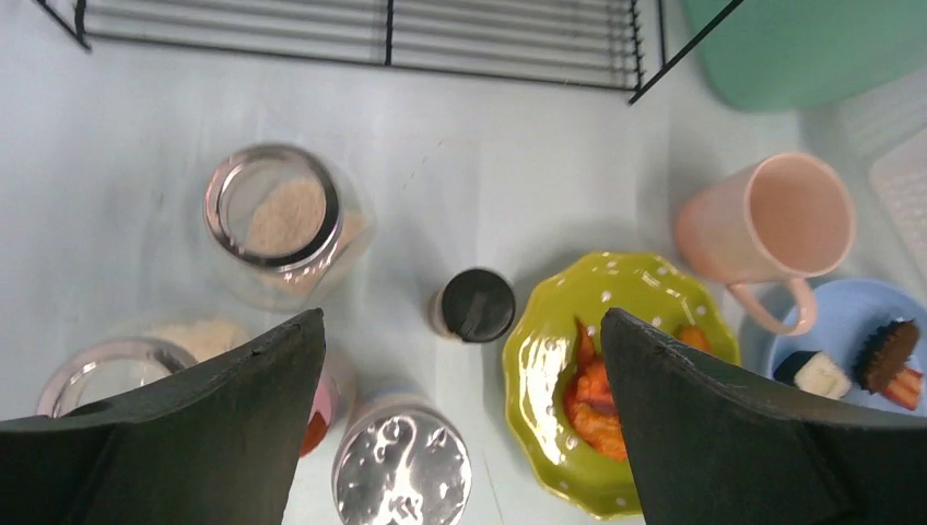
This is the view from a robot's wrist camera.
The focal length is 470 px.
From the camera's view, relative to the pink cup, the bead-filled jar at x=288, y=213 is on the left.
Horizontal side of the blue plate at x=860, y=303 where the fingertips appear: left
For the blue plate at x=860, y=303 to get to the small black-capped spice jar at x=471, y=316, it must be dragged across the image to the left.
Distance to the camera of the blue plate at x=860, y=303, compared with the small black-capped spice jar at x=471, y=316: farther.
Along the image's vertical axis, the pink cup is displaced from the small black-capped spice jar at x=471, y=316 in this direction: up.
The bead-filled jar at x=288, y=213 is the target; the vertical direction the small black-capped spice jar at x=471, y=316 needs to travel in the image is up.
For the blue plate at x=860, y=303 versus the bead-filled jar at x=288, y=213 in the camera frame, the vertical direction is down.
